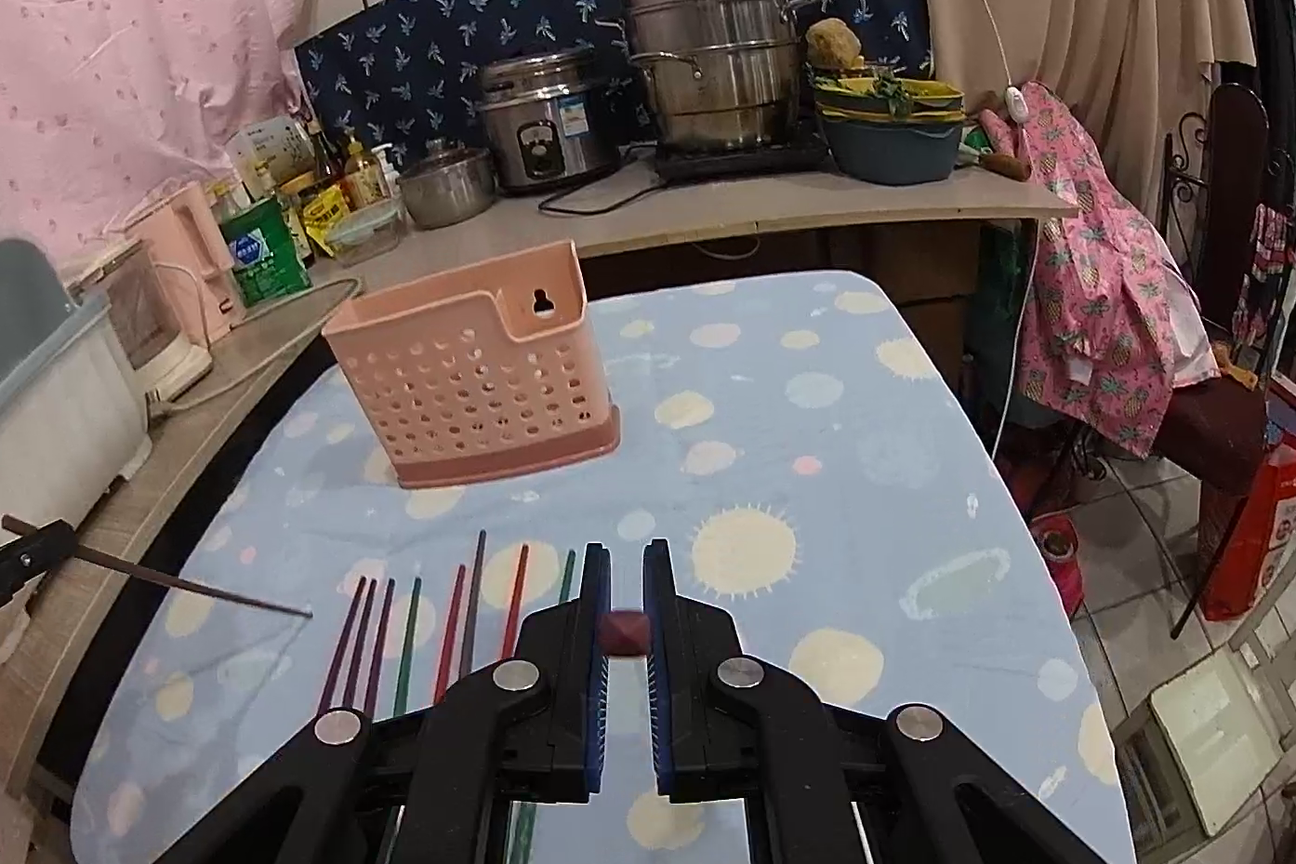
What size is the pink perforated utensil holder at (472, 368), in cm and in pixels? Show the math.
True size ≈ 16.0 cm
Edges: (444, 272), (498, 477)
Apparent size = √((498 - 444)² + (477 - 272)²) = 212 px
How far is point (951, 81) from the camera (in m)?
0.872
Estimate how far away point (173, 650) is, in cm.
33.6
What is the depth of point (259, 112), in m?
0.994
